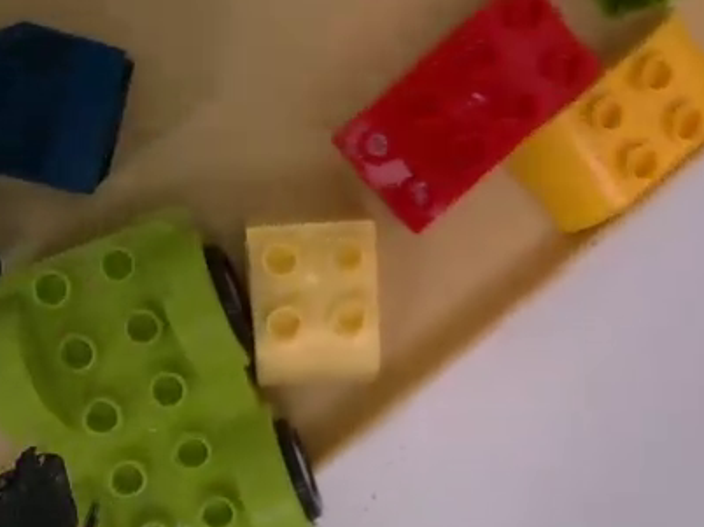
Prompt: depth from camera for the spot at x=107, y=510
Give it in centimetres.
Response: 16.6 cm.

Prompt: What's farther from the viewpoint: the spot at x=167, y=70 or the spot at x=606, y=400?
Response: The spot at x=606, y=400.

Prompt: Tell me which of the spot at x=195, y=429 and the spot at x=699, y=379 is more distant from the lens.
Response: The spot at x=699, y=379.

